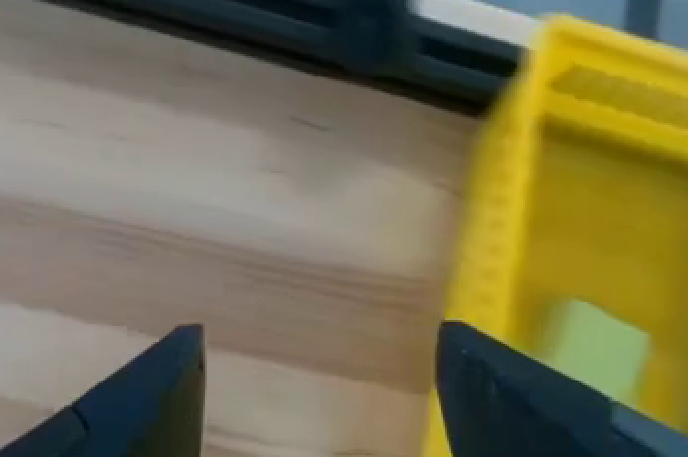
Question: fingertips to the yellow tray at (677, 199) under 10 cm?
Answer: No.

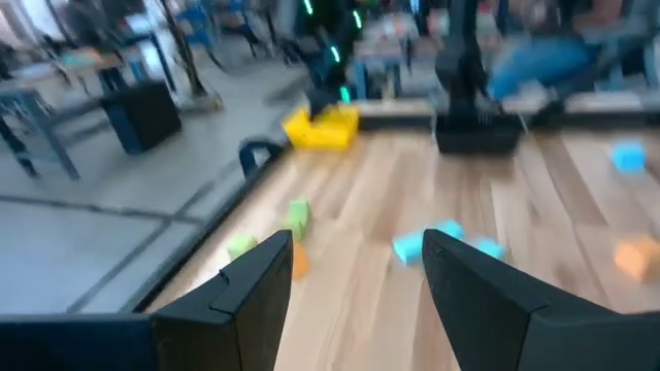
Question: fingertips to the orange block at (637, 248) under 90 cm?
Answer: Yes.

